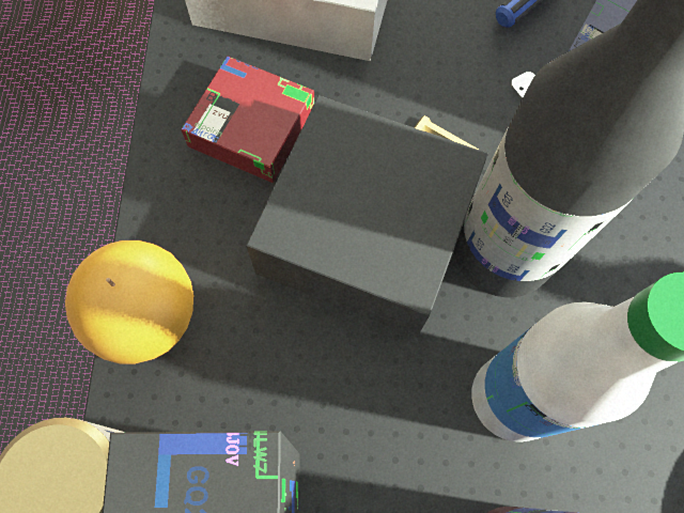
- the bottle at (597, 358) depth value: 28.1 cm
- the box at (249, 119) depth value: 49.4 cm
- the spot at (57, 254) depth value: 144.9 cm
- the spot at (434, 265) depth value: 42.0 cm
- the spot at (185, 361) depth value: 45.7 cm
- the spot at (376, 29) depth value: 53.5 cm
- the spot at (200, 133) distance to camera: 48.9 cm
